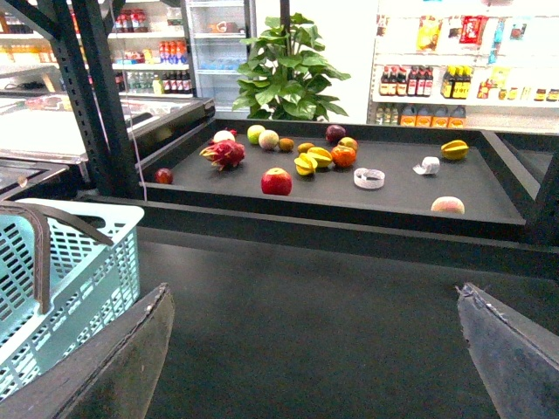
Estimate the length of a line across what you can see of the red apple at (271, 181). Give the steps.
Physical size ≈ 9.4 cm
Edge pixels: (261, 181), (292, 181)
Size in the image = 292 - 261 = 31 px
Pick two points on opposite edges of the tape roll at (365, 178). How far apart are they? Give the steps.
Physical size ≈ 9.6 cm
Edge pixels: (354, 176), (383, 181)
Size in the image = √((383 - 354)² + (181 - 176)²) = 29 px
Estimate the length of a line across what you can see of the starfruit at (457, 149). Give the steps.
Physical size ≈ 9.5 cm
Edge pixels: (442, 154), (468, 146)
Size in the image = √((468 - 442)² + (154 - 146)²) = 27 px
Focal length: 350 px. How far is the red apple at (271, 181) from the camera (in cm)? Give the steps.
Depth = focal length · physical size / size in the image = 350 · 9.4 / 31 = 106.1 cm
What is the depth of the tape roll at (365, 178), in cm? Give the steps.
Depth = focal length · physical size / size in the image = 350 · 9.6 / 29 = 115.9 cm
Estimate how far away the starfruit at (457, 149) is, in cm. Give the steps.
Depth = focal length · physical size / size in the image = 350 · 9.5 / 27 = 123.1 cm
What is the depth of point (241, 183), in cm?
117.7
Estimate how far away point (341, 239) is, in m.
0.803
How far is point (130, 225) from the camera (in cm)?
56.8
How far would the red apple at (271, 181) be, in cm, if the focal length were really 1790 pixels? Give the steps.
Depth = focal length · physical size / size in the image = 1790 · 9.4 / 31 = 542.8 cm
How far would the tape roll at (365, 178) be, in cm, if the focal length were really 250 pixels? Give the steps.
Depth = focal length · physical size / size in the image = 250 · 9.6 / 29 = 82.8 cm
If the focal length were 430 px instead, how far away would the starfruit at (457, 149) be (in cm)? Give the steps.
Depth = focal length · physical size / size in the image = 430 · 9.5 / 27 = 151.3 cm
